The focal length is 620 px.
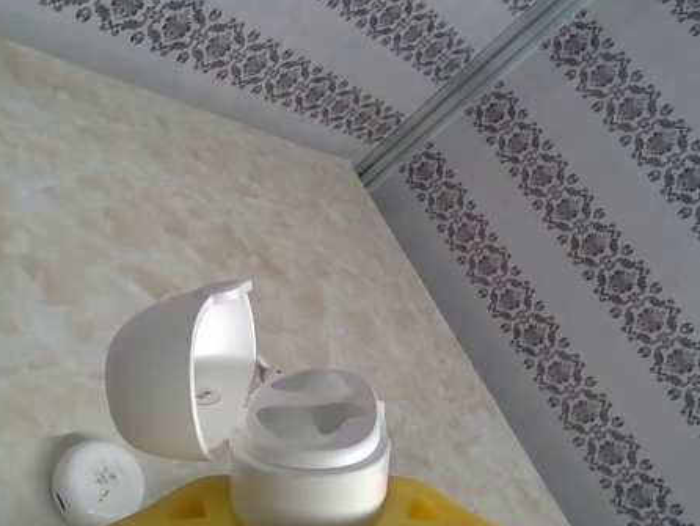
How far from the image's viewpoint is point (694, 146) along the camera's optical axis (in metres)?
0.79

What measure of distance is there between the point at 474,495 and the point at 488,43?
2.032 feet

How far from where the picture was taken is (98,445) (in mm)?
319

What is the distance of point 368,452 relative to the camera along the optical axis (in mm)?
75

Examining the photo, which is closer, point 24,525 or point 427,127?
point 24,525

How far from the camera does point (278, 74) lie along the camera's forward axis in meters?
0.74

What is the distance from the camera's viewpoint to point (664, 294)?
0.80 m

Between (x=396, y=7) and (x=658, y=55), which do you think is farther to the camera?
(x=658, y=55)

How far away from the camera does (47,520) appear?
292mm

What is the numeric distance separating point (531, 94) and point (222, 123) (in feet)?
1.48

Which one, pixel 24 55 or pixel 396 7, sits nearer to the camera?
pixel 24 55

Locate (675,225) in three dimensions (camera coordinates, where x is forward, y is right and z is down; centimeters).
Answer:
(79.6, 40.1, -4.6)

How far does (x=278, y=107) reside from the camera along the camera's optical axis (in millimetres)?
793

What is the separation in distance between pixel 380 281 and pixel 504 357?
24.3cm

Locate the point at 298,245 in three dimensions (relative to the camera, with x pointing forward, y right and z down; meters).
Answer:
(0.676, -0.057, -0.019)

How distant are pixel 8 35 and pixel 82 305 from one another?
279 mm

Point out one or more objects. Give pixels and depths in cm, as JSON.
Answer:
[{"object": "charging case", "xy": [311, 452], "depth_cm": 7.1}]

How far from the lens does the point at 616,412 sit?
2.672ft
